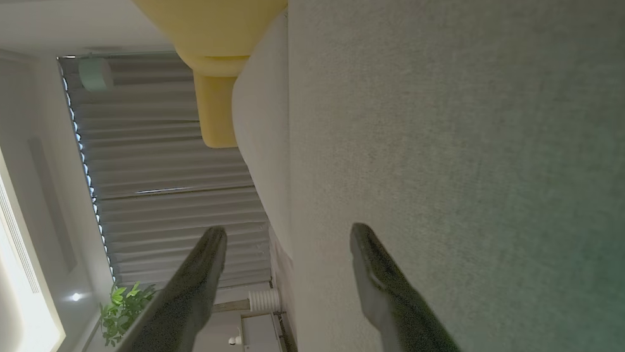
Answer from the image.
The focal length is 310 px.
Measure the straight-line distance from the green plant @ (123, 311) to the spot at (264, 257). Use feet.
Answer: 6.0 ft
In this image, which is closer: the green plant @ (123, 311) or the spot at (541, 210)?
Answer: the spot at (541, 210)
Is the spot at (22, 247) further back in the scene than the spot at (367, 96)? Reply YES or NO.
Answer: YES
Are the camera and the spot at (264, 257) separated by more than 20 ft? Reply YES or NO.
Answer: NO
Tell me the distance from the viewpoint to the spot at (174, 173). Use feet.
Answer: 12.0 ft
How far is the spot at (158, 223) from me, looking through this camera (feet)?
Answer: 12.2 ft
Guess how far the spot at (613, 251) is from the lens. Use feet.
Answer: 0.3 ft
